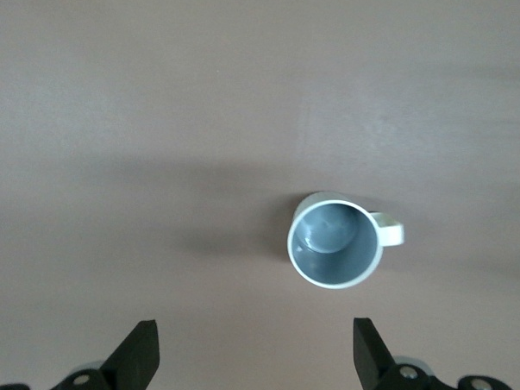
**In which lateral direction, left or right, does the small handle seen at (390, 229) sit relative to the gripper? Use a full sentence.**
With the gripper as reference, the small handle seen at (390, 229) sits to the right.

**From the wrist camera view, how far is the cup seen at (338, 241) from the fingertips, in centimeters? Use a full sentence.**
The gap from the gripper tips to the cup seen at (338, 241) is around 23.3cm.

**What depth would a depth sensor at the camera report for the small handle seen at (390, 229), in centimeters? Use a full sentence.**
The camera's distance to the small handle seen at (390, 229) comes out to 30.0cm.

